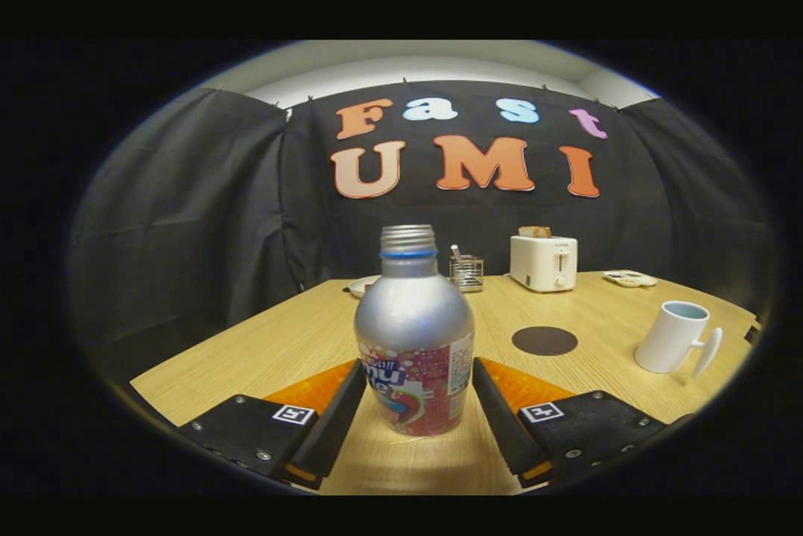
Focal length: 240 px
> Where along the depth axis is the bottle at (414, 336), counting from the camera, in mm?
118 mm
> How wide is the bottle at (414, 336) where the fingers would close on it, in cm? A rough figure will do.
7 cm
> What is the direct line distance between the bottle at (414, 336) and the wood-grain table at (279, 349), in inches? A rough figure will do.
12 in
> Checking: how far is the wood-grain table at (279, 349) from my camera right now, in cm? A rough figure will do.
32 cm
